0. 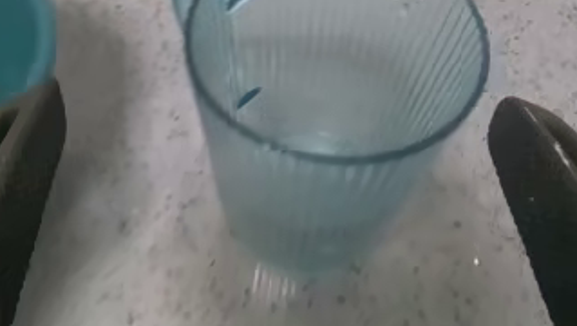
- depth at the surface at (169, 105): 0.28 m
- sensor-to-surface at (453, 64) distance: 0.18 m
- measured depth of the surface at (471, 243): 0.25 m
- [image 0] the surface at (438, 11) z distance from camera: 0.19 m
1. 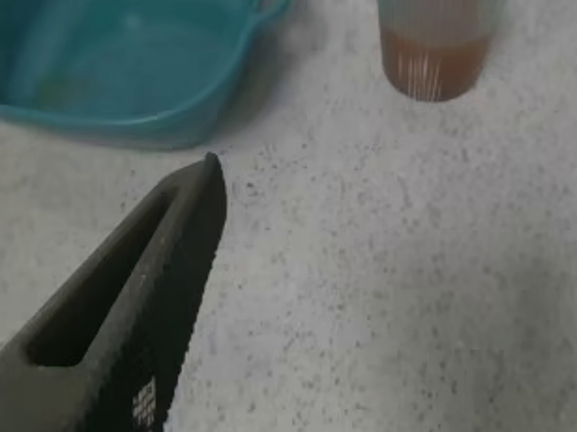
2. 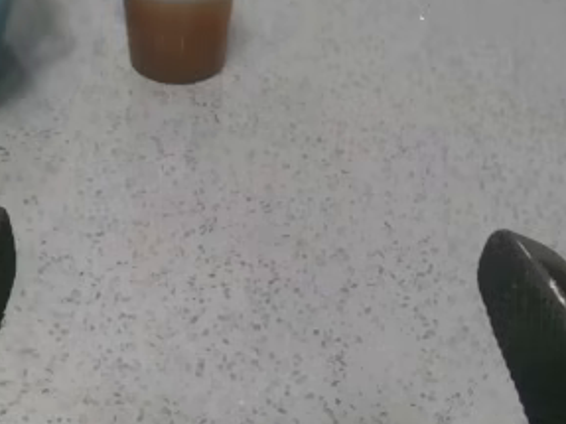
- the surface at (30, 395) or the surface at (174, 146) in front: the surface at (30, 395)
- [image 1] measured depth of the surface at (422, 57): 0.37 m
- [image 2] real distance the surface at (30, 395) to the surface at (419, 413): 0.17 m
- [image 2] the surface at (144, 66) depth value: 0.46 m
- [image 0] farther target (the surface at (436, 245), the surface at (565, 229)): the surface at (436, 245)
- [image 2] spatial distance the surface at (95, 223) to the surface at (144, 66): 0.16 m
